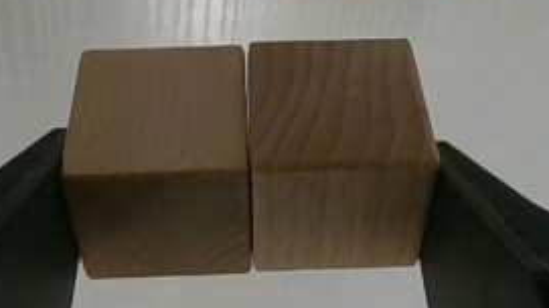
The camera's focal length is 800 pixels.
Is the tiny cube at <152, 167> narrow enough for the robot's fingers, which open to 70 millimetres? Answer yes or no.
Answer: yes
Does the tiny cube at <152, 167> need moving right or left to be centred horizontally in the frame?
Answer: right
